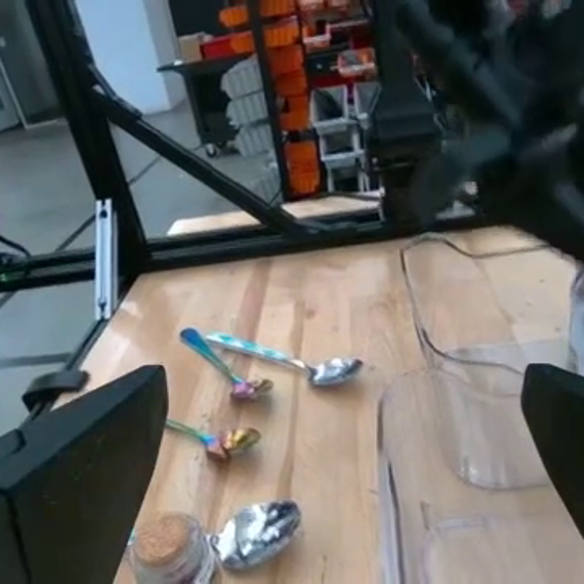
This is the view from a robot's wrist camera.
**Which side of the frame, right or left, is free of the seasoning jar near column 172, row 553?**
right

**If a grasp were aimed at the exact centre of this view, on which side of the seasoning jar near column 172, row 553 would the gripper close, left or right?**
right

